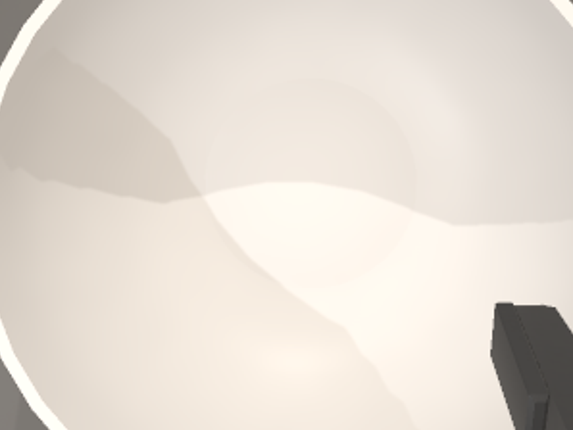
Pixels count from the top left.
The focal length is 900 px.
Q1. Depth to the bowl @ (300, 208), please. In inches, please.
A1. Close to 9.6 inches.

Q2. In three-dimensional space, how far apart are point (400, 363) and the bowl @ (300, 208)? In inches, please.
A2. Around 1.9 inches, point to point.

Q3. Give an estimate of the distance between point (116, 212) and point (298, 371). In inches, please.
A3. I'd say 2.5 inches.

